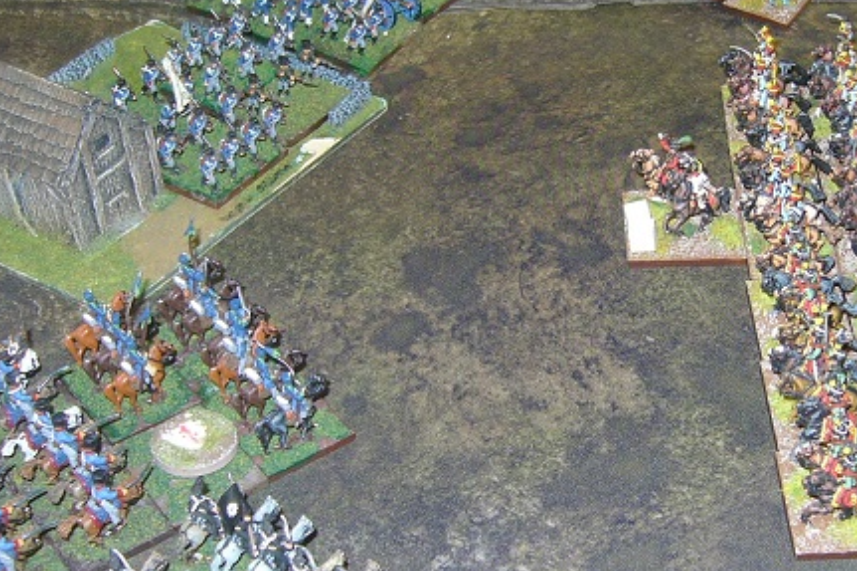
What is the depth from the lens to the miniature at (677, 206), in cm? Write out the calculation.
Opposite edges: (684, 135), (684, 264)
True size across the view ≈ 4.4 cm
Size in the image = 264 - 135 = 129 px
Focal length ≈ 1610 px
Depth = focal length * true size / size in the image = 1610 * 4.4 / 129 = 54.9 cm
